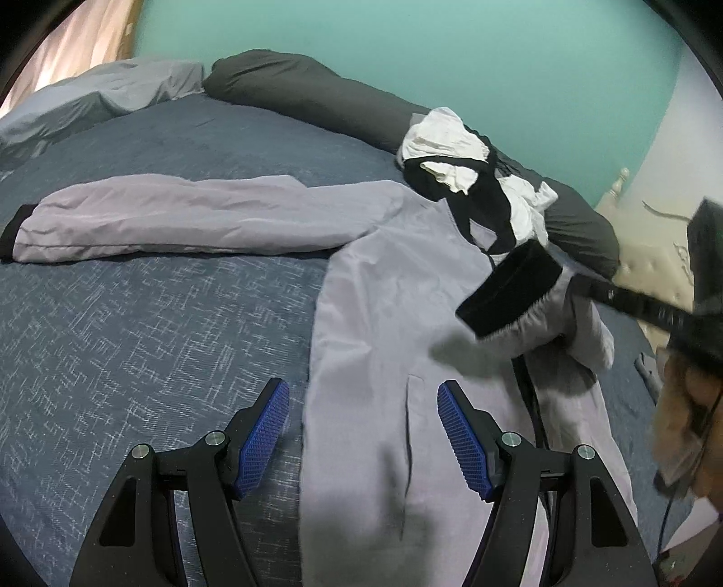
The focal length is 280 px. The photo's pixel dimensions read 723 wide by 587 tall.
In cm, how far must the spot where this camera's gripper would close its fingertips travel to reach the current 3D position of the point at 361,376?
7.5

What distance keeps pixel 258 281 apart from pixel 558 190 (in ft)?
3.82

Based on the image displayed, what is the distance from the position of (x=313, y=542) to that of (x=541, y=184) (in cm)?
104.5

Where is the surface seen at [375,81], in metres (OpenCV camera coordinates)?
(0.059, -0.907, 0.844)

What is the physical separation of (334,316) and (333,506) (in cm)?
14.7

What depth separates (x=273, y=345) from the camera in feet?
0.68

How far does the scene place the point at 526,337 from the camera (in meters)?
0.22

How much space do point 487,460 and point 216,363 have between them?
0.18 m

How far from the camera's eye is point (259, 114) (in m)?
0.64

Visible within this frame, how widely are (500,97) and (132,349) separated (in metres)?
1.34

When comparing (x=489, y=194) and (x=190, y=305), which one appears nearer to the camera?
(x=190, y=305)

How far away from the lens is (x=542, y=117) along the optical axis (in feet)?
2.65

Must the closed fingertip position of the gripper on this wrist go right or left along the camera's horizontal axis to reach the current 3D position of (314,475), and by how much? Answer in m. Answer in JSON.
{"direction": "left", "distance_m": 0.026}

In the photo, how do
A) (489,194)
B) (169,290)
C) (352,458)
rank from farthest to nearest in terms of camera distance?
(489,194) > (169,290) > (352,458)

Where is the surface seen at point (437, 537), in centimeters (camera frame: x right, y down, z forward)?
(5.0, 15.1, 13.3)

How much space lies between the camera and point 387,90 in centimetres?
86.6

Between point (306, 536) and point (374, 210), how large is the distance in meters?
0.37

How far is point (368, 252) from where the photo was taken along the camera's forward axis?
10.82 inches

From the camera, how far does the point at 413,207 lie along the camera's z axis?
1.499 feet

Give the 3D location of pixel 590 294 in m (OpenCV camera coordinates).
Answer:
(0.177, -0.011, 0.162)

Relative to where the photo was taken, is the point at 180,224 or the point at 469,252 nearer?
the point at 180,224

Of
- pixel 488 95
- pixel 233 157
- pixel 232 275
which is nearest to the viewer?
pixel 232 275

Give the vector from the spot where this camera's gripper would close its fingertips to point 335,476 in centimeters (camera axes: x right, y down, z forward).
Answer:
(-1.5, 6.4, 1.2)

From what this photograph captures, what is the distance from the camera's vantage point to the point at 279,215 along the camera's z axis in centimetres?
26.4

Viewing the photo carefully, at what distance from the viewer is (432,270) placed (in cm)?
34.1

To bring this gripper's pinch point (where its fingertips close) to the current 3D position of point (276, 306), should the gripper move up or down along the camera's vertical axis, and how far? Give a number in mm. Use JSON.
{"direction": "up", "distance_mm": 36}

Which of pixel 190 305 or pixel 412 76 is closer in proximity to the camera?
pixel 190 305
